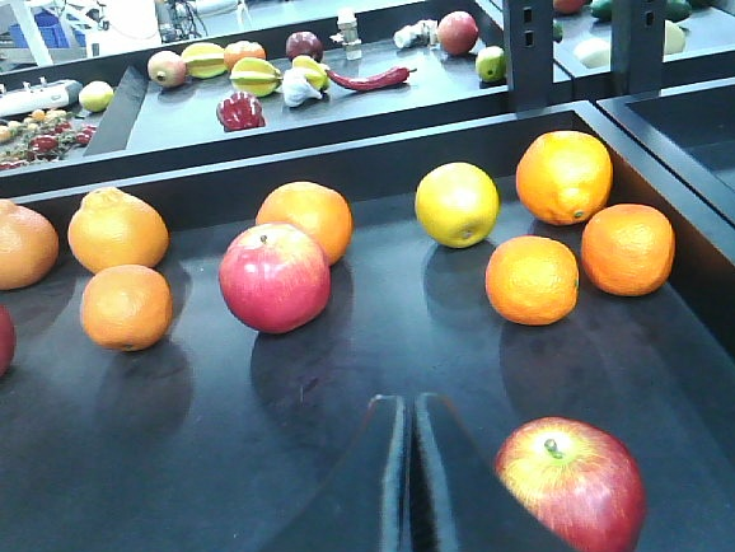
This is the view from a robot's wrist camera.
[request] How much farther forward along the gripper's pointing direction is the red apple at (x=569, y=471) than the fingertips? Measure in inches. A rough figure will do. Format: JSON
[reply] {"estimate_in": 6}
